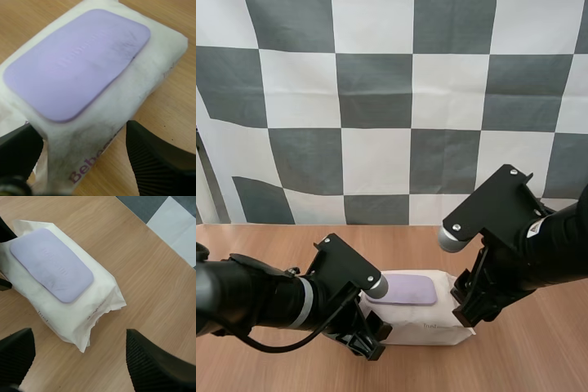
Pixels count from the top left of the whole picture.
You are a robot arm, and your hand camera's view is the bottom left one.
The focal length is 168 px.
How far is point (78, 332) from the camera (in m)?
0.229
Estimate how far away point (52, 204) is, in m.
0.361
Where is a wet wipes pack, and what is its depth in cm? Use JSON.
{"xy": [100, 295], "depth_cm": 24.5}
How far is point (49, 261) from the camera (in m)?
0.228
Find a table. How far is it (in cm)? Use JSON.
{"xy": [162, 302], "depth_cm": 34.9}
